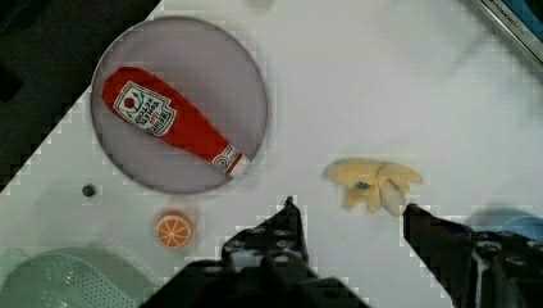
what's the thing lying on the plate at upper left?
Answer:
a red ketchup bottle
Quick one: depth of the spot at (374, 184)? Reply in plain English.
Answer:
From the viewpoint of this photo, the spot at (374, 184) is 56.4 cm away.
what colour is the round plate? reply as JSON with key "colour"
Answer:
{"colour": "grey"}
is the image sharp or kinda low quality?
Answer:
Low-res, a bit soft
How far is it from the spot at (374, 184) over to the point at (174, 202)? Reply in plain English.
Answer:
The vector from the spot at (374, 184) to the point at (174, 202) has a length of 28.7 cm.
